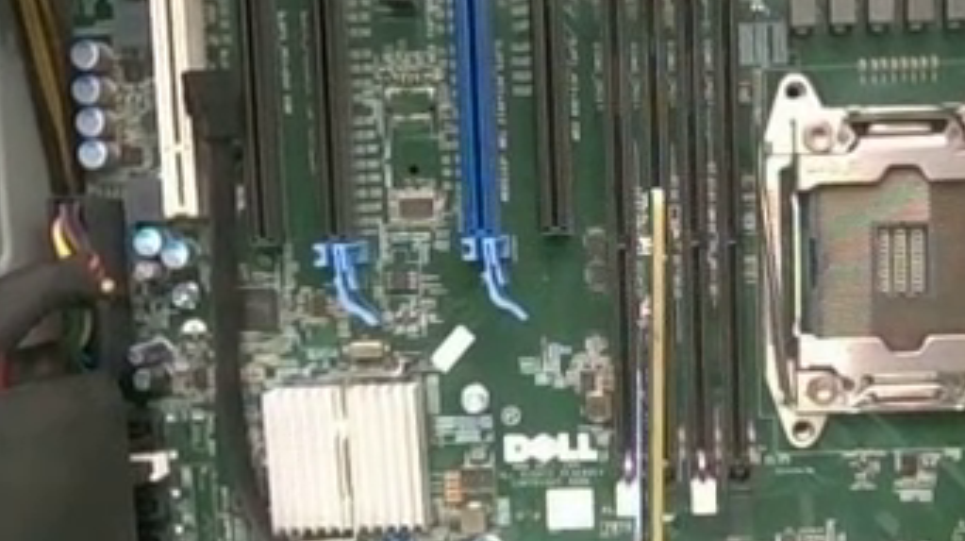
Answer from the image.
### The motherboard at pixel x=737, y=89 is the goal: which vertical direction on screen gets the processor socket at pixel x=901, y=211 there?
up

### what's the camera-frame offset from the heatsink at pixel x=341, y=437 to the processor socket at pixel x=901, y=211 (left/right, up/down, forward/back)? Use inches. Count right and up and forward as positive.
(+6.1, +2.5, -0.3)

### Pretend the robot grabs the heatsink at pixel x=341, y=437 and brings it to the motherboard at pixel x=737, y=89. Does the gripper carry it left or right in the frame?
right

